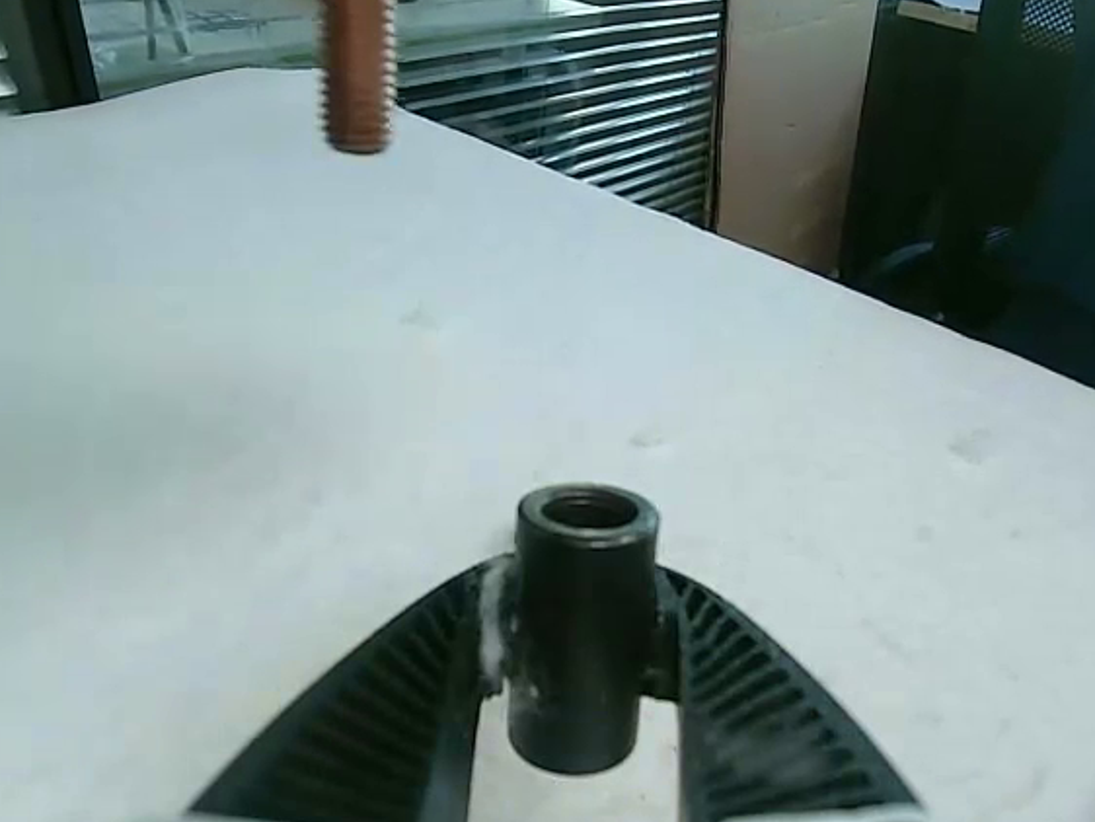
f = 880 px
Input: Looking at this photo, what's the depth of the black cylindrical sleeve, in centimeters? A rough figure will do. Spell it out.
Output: Twelve centimetres.
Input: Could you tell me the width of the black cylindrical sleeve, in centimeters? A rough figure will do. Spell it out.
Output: Two centimetres.
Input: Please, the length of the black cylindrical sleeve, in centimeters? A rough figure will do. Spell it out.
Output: Four centimetres.
